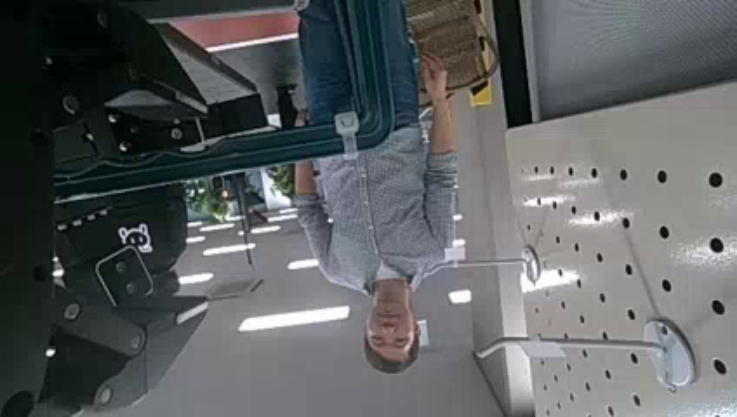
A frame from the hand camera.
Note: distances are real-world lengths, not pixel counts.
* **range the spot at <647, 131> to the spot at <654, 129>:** 0.005 metres
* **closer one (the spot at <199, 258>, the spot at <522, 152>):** The spot at <522, 152>
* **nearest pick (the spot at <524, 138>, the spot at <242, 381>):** The spot at <524, 138>
